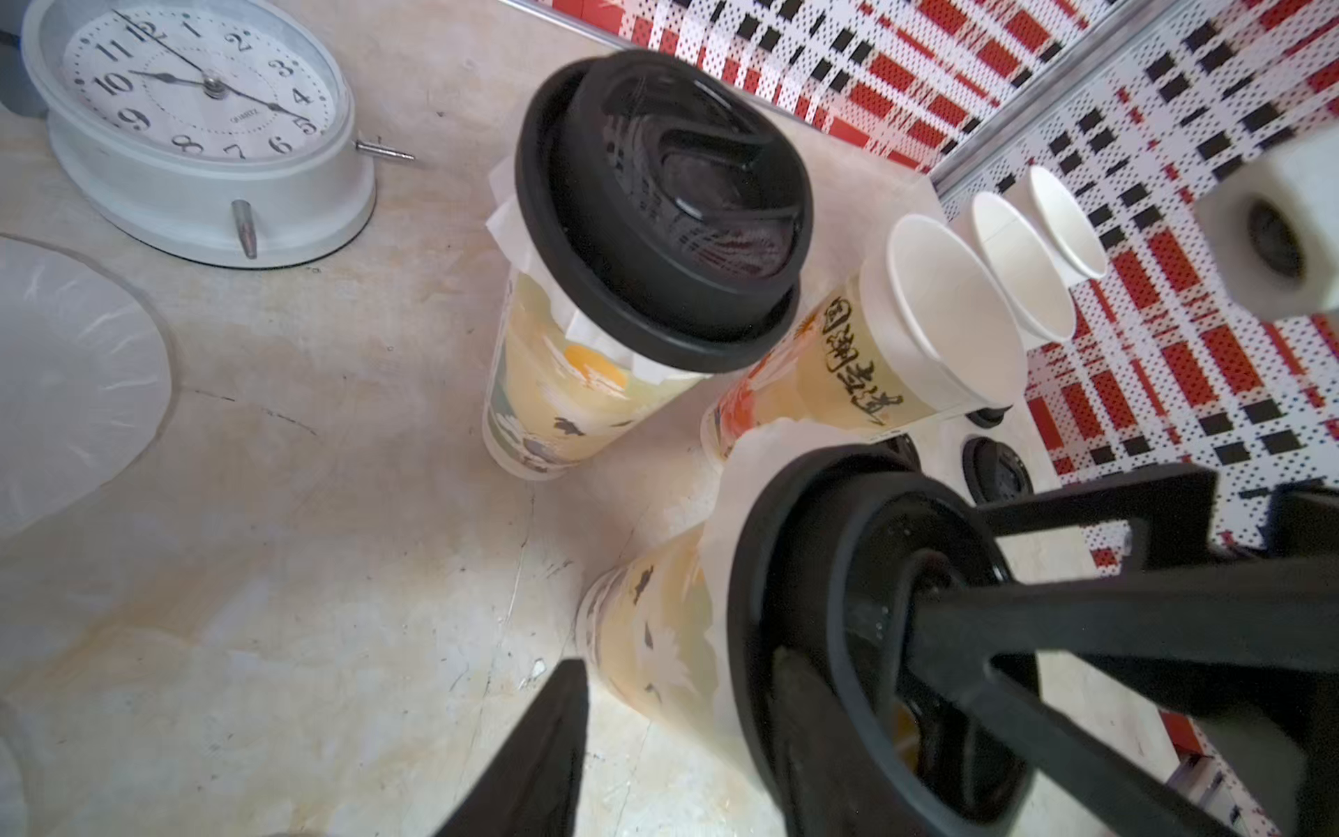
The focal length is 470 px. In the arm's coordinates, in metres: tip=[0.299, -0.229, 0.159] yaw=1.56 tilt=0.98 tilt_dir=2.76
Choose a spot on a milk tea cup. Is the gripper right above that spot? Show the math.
Milk tea cup: pixel (651, 623)
Going straight down, the gripper lands at: (517, 653)
Gap right in the picture ≈ 0.015 m
Gap up in the picture ≈ 0.010 m
Picture right, in the arm's axes = (cos(yaw), sin(yaw)) = (cos(1.56), sin(1.56)) = (0.011, 1.000)
Picture up, in the arm's axes = (-sin(yaw), cos(yaw)) = (-1.000, 0.011)
Move = gap right · picture right + gap up · picture up = 0.015 · (0.011, 1.000) + 0.010 · (-1.000, 0.011) = (-0.010, 0.015) m
Target = tip + move = (0.299, -0.229) + (-0.010, 0.015) = (0.289, -0.214) m
Length of the move = √((-0.010)² + 0.015²) = 0.018 m
Lined up (within 0.02 m)? 0.018 < 0.02, so yes
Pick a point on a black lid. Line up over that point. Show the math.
Black lid: pixel (833, 551)
Going straight down, the gripper lands at: (517, 653)
Gap right in the picture ≈ 0.022 m
Gap up in the picture ≈ 0.021 m
Picture right, in the arm's axes = (cos(yaw), sin(yaw)) = (cos(1.56), sin(1.56)) = (0.011, 1.000)
Picture up, in the arm's axes = (-sin(yaw), cos(yaw)) = (-1.000, 0.011)
Move = gap right · picture right + gap up · picture up = 0.022 · (0.011, 1.000) + 0.021 · (-1.000, 0.011) = (-0.021, 0.022) m
Target = tip + move = (0.299, -0.229) + (-0.021, 0.022) = (0.278, -0.207) m
Length of the move = √((-0.021)² + 0.022²) = 0.030 m
Lined up to begin with (within 0.02 m)? 0.030 ≥ 0.02, so no
